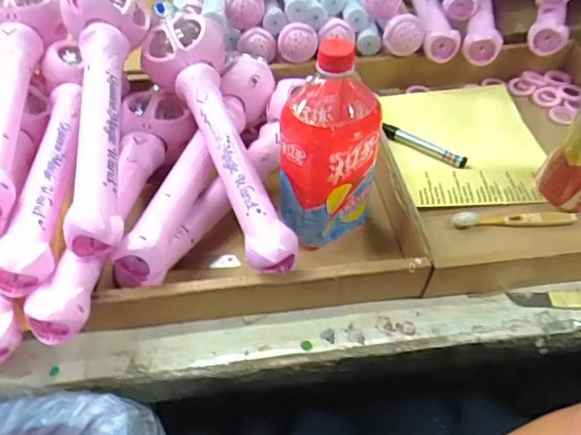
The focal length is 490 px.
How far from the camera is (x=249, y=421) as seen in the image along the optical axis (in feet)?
1.818

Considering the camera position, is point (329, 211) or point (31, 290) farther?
point (329, 211)

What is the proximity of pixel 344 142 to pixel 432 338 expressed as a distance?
21.1 cm

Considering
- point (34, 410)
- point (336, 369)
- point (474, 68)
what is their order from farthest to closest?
point (474, 68) → point (336, 369) → point (34, 410)

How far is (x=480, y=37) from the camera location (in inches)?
27.73

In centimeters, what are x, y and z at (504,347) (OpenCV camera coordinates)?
(21.1, 12.8, 49.1)

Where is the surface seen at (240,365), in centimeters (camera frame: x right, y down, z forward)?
(-4.7, 14.1, 46.4)

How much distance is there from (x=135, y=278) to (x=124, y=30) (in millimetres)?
277

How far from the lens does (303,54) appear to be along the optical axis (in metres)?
0.701

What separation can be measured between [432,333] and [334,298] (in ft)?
0.332

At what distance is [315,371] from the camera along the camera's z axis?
0.473 metres

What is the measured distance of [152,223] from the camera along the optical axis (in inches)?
17.62

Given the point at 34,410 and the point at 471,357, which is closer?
the point at 34,410

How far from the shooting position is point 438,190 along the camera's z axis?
58.8 cm

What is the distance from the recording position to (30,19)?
0.553m

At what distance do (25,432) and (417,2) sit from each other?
92.5 cm

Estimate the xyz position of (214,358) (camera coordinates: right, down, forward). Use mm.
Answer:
(-72, 135, 466)

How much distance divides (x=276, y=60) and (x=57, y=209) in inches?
15.78

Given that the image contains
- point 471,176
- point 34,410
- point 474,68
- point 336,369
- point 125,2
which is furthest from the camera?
point 474,68

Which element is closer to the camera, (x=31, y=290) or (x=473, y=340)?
(x=31, y=290)

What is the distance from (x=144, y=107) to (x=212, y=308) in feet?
0.856

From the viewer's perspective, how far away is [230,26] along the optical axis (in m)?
0.700

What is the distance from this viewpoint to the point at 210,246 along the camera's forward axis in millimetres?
565
